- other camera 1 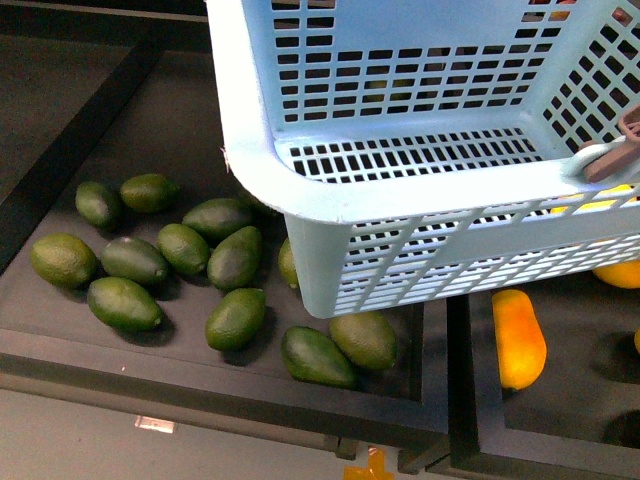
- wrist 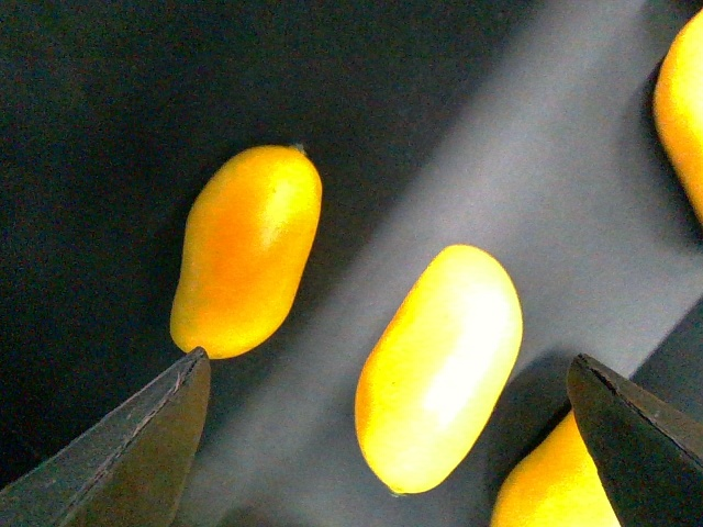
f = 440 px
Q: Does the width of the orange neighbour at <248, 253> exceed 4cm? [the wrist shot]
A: Yes
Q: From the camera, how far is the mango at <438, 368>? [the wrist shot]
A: 18.6cm
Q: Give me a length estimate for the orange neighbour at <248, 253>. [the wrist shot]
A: 11.0cm
